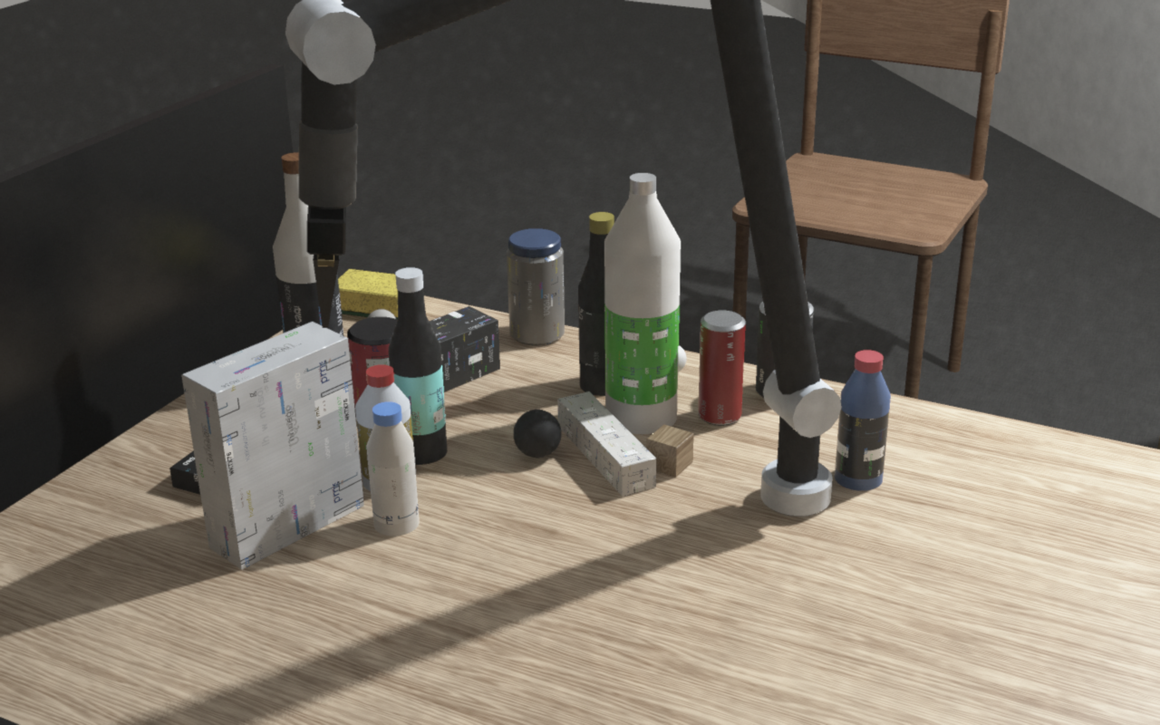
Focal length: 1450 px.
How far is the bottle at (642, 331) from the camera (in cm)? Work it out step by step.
True size ~ 31.8 cm
Edges: (642, 173), (642, 433)
Size in the image = 433 - 173 = 260 px
Depth = focal length * true size / size in the image = 1450 * 31.8 / 260 = 177.3 cm
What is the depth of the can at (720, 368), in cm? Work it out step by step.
True size ~ 14.1 cm
Edges: (718, 425), (723, 311)
Size in the image = sqrt((723 - 718)**2 + (425 - 311)**2) = 114 px
Depth = focal length * true size / size in the image = 1450 * 14.1 / 114 = 179.3 cm
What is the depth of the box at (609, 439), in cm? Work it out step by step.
True size ~ 5.4 cm
Edges: (589, 459), (624, 427)
Size in the image = sqrt((624 - 589)**2 + (459 - 427)**2) = 47 px
Depth = focal length * true size / size in the image = 1450 * 5.4 / 47 = 166.6 cm
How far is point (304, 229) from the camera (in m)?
1.771
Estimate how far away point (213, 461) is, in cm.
146.7
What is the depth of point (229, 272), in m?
2.050
